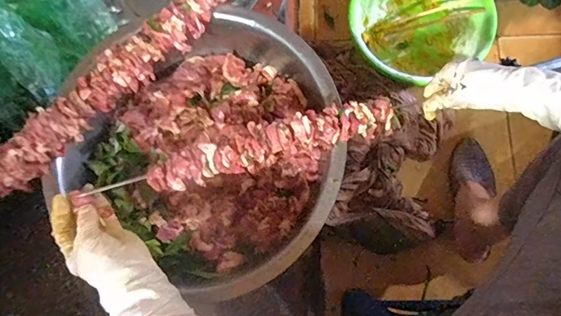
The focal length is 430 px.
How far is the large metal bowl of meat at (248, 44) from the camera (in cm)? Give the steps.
Opposite edges: (41, 177), (343, 175)
Physical size ~ 44.8 cm
Apparent size = sqrt((343 - 41)**2 + (177 - 175)**2) = 302 px
Depth = focal length * physical size / apparent size = 430 * 44.8 / 302 = 63.8 cm
